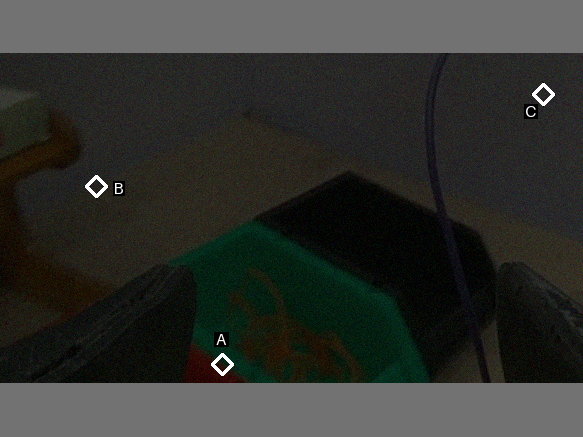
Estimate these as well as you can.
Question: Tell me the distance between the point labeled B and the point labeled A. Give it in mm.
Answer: Approx. 381 mm.

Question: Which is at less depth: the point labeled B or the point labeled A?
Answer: The point labeled A.

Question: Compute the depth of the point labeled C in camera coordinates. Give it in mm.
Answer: Approx. 687 mm.

